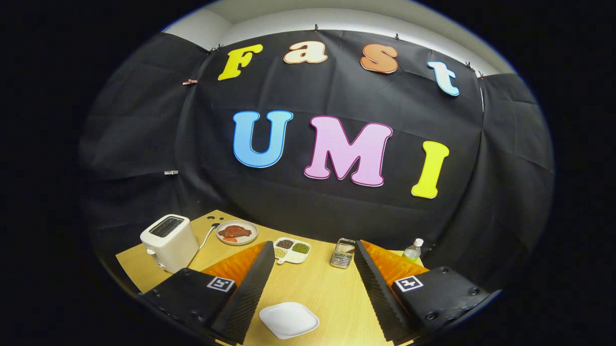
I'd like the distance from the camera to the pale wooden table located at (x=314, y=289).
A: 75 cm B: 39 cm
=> B
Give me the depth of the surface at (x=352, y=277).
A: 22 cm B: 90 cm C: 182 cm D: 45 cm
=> D
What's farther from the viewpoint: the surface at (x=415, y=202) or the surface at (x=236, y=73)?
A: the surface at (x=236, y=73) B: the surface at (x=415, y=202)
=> A
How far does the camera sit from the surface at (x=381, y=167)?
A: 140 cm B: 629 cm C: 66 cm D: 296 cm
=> C
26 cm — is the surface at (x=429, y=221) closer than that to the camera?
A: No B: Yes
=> A
